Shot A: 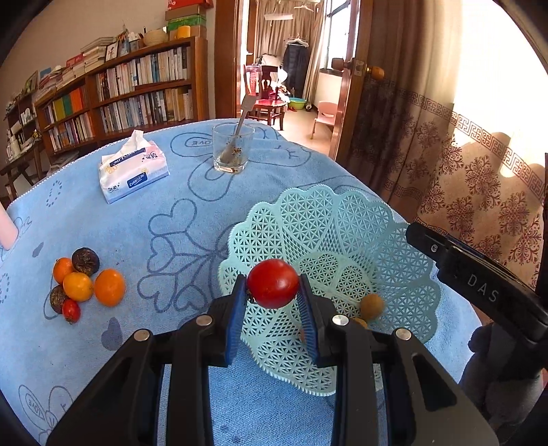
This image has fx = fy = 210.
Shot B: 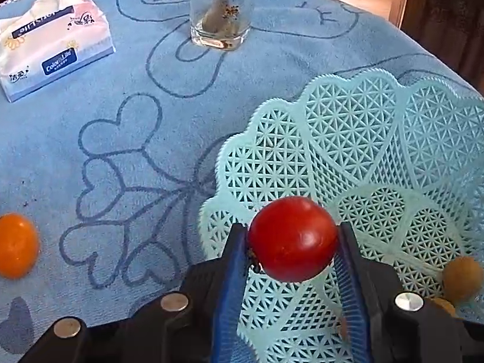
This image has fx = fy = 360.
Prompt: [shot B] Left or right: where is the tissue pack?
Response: Left

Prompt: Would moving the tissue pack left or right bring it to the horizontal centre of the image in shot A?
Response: Right

